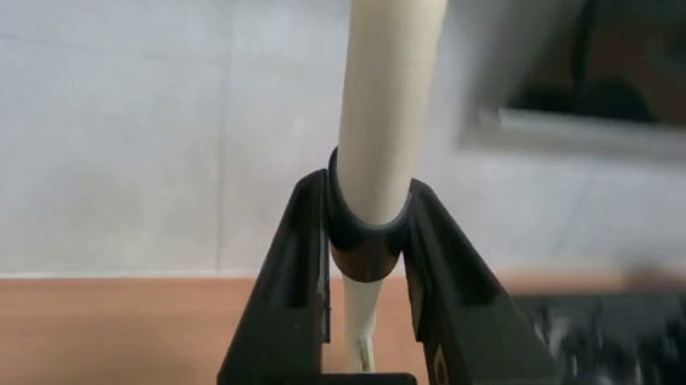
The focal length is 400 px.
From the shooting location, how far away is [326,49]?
2.129 feet

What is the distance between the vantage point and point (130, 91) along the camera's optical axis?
1.960ft

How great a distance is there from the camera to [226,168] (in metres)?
0.699

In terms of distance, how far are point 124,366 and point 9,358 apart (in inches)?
5.69

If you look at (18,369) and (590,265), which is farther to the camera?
(590,265)

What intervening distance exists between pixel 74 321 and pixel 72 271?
0.171 m

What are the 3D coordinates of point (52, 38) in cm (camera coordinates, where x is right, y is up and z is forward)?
(-40.0, 21.3, 53.9)

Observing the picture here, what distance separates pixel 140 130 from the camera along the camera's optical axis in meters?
0.627

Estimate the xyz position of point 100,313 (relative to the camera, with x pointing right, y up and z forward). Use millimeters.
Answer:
(-381, -191, 601)

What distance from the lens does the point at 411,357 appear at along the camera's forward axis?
63.8 centimetres

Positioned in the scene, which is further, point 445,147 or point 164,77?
point 445,147

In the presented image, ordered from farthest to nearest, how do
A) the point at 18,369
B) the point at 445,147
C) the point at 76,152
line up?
the point at 445,147 > the point at 76,152 > the point at 18,369

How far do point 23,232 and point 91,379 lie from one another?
316 millimetres

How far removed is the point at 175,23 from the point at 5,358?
514 mm

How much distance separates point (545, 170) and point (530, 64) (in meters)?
0.200

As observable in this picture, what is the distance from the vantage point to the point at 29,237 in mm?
660

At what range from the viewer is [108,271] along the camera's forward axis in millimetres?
725

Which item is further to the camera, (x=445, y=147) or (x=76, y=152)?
(x=445, y=147)

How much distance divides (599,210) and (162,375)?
812 mm

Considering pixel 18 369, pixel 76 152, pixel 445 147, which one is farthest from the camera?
pixel 445 147

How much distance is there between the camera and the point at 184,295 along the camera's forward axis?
2.218ft

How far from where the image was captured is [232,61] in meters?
0.617

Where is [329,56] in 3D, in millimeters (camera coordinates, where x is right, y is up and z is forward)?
(-23, 223, 655)
